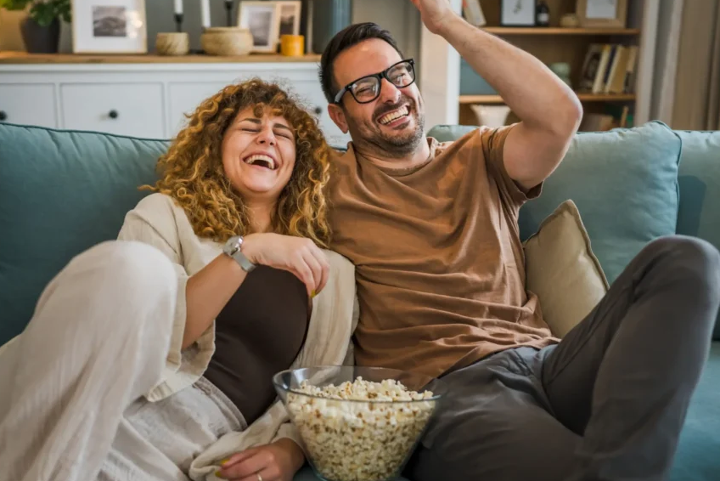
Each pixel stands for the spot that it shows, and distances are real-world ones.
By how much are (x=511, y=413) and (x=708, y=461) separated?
1.28 feet

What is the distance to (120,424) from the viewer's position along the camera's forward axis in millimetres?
1260

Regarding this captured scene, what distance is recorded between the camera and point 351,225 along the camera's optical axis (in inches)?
65.3

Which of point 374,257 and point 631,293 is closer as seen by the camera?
point 631,293

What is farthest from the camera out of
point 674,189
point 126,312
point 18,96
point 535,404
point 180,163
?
point 18,96

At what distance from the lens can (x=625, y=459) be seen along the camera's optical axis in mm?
1048

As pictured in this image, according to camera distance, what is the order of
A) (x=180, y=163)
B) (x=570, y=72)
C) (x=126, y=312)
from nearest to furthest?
(x=126, y=312) → (x=180, y=163) → (x=570, y=72)

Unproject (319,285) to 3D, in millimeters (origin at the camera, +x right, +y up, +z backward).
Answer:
(-66, -75, -1352)

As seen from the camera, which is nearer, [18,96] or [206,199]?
[206,199]

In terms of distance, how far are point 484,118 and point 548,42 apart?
73cm

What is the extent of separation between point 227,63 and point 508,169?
7.77ft

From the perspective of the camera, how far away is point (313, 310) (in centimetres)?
155

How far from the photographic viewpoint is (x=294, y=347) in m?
1.53

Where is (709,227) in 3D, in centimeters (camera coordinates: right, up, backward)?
(82, 3, -192)

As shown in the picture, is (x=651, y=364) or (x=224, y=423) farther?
(x=224, y=423)

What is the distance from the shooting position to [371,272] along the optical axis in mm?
1615

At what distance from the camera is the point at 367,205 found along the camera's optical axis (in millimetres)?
1660

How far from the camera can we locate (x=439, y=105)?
4024 mm

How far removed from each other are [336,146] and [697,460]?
1.01 metres

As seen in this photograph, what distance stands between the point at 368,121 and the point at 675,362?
869 millimetres

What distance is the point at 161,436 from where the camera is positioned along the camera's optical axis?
4.33ft

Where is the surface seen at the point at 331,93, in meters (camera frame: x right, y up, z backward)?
(-0.06, 0.33, -1.84)

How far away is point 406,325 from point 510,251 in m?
0.28
